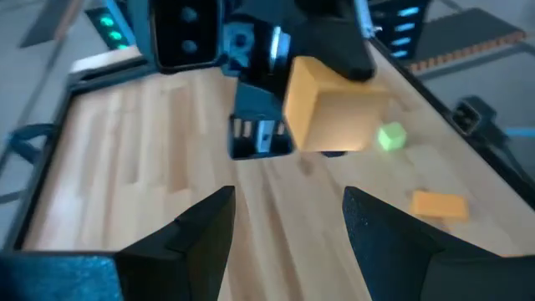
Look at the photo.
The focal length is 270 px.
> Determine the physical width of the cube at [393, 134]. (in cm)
It's about 4.3 centimeters across.
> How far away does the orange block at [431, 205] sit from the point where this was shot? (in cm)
Roughly 36.1 centimeters from the viewpoint.
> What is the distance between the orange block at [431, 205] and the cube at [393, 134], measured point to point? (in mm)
Estimated: 120 millimeters.
